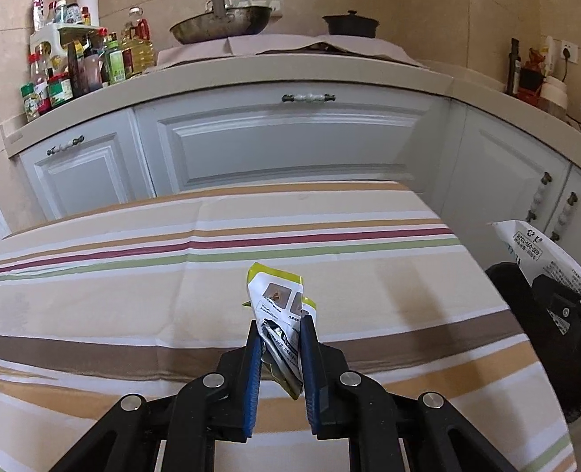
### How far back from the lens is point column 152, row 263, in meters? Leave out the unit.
0.238

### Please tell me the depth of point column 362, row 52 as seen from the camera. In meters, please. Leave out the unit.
0.521

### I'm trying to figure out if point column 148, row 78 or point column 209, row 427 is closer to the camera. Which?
point column 209, row 427

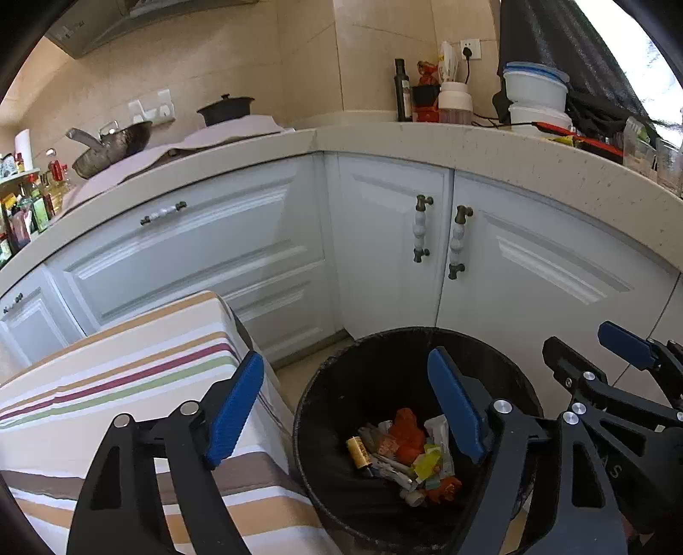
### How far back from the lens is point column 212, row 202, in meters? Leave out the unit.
0.523

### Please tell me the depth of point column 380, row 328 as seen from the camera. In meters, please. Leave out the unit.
0.698

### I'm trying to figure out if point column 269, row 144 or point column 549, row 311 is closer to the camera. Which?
point column 549, row 311

